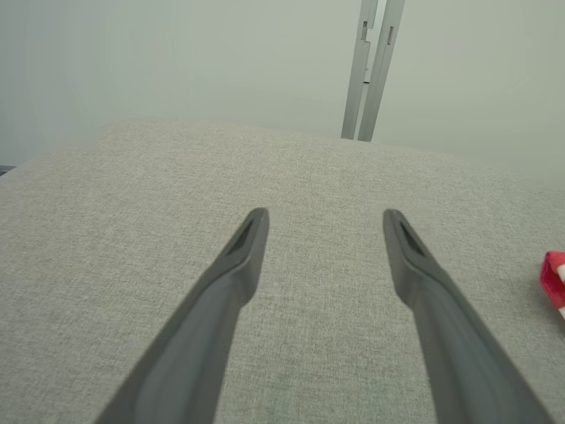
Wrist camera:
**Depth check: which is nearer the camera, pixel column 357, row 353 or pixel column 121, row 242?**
pixel column 357, row 353

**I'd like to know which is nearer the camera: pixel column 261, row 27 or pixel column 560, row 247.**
pixel column 560, row 247

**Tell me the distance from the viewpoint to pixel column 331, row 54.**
603mm

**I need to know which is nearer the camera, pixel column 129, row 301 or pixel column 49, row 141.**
pixel column 129, row 301

